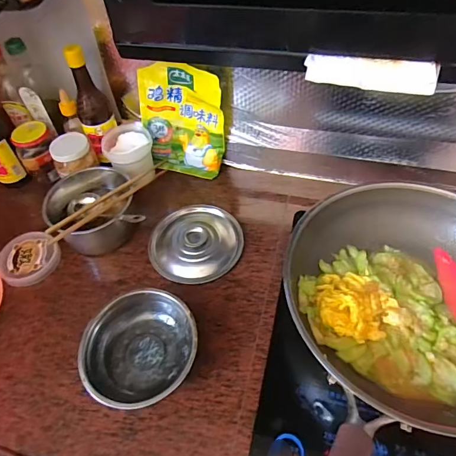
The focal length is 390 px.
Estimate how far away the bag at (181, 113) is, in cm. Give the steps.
Edges: (182, 63), (182, 174)
Physical span: about 21.7 cm
Span in pixels = 174 - 63 = 111 px
Depth = focal length * physical span / span in pixels = 390 * 21.7 / 111 = 76.2 cm
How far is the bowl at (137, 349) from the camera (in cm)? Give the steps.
Edges: (137, 290), (137, 409)
Physical span: about 17.2 cm
Span in pixels = 409 - 290 = 119 px
Depth = focal length * physical span / span in pixels = 390 * 17.2 / 119 = 56.4 cm
